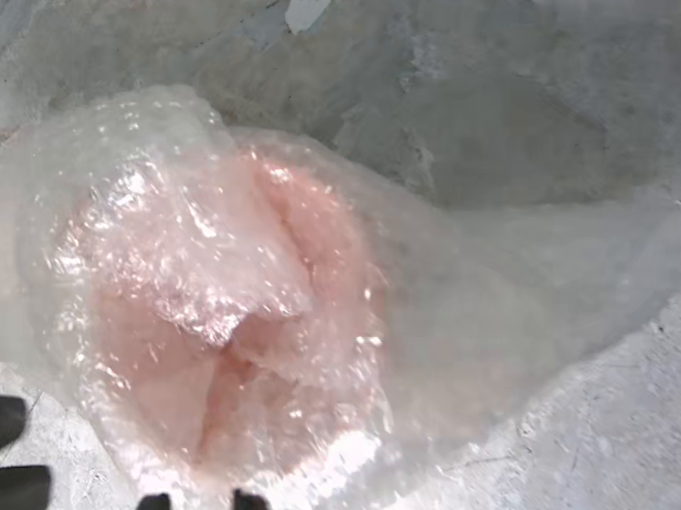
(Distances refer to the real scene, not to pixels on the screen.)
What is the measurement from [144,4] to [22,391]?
0.211m

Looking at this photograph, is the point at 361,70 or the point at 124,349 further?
the point at 361,70

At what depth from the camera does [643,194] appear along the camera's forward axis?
224mm

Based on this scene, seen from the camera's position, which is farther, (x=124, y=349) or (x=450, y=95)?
(x=450, y=95)

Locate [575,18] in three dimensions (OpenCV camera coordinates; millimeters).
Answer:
(82, -82, 224)

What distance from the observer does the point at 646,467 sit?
22.8cm

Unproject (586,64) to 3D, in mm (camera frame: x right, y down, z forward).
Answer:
(85, -66, 224)

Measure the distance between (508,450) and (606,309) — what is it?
61mm

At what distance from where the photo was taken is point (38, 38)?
25.2 cm

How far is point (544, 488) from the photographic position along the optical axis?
0.233 metres

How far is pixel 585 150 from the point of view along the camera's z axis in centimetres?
22.6

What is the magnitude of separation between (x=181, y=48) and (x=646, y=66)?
18.2 centimetres

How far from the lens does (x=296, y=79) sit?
23.7cm

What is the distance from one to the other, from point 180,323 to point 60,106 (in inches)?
6.46

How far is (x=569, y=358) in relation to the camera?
228 mm

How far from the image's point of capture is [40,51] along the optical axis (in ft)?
0.828

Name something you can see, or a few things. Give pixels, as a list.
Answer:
- bubble wrap [482, 280]

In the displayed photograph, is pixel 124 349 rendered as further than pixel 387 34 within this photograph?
No
